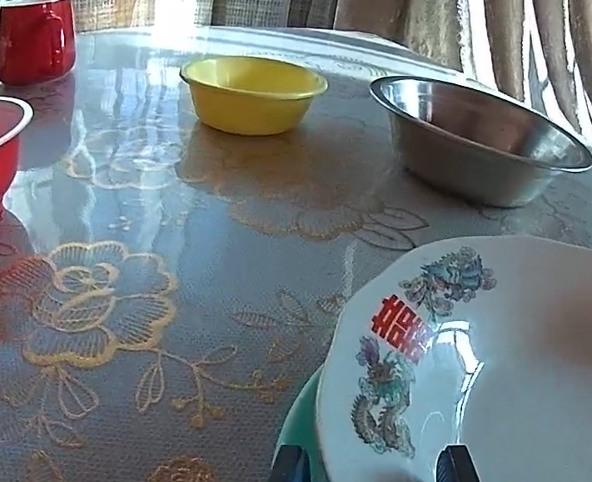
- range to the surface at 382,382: 5.1in
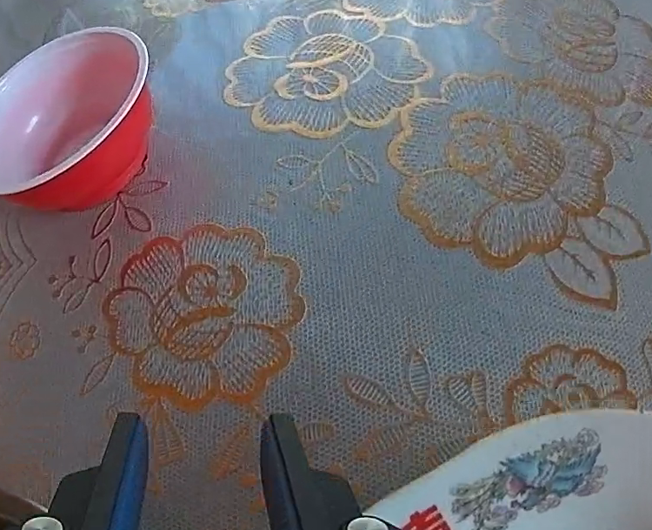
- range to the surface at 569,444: 5.0in
